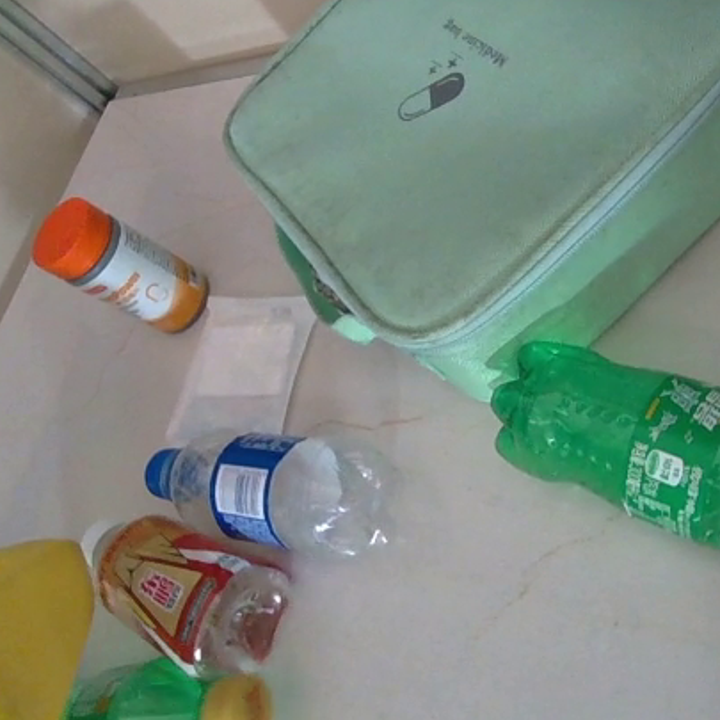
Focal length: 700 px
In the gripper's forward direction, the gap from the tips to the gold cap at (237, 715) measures 13.1 centimeters.
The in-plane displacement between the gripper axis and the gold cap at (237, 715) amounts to 8.7 centimeters to the left and 22.4 centimeters down.
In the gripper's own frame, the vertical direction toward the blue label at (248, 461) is down.
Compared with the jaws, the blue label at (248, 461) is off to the left.
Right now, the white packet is 39.2 centimeters from the gripper tips.
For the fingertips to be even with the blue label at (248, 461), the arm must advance 21.6 centimeters.
